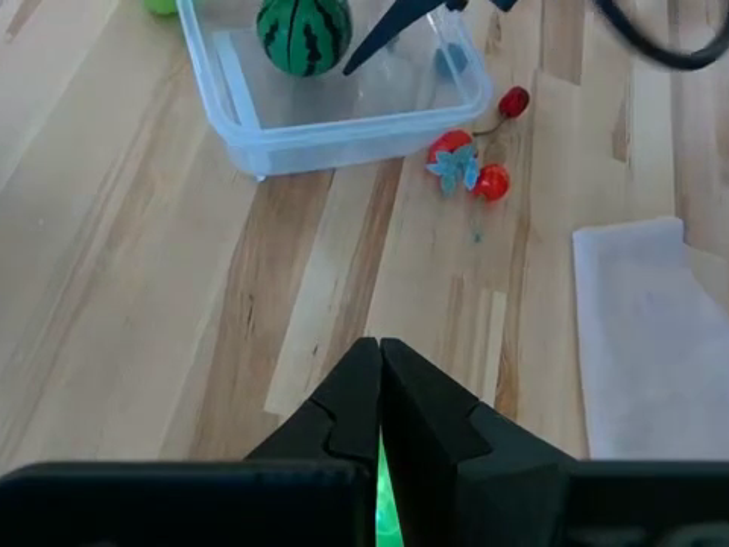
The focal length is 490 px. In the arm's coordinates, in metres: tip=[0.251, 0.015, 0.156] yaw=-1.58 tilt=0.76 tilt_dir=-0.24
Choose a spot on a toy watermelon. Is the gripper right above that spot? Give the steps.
Toy watermelon: pixel (302, 35)
Where the gripper would land: (297, 431)
Gap right in the picture ≈ -0.010 m
Gap up in the picture ≈ 0.230 m
Picture right, in the arm's axes = (cos(yaw), sin(yaw)) = (cos(-1.58), sin(-1.58)) = (-0.009, -1.000)
Picture up, in the arm's axes = (-sin(yaw), cos(yaw)) = (1.000, -0.009)
Move = gap right · picture right + gap up · picture up = -0.010 · (-0.009, -1.000) + 0.230 · (1.000, -0.009) = (0.230, 0.008) m
New position = tip + move = (0.251, 0.015) + (0.230, 0.008) = (0.481, 0.023) m
Distance to move = √(0.230² + 0.008²) = 0.230 m
Lined up (within 0.02 m)? 0.230 ≥ 0.02, so no
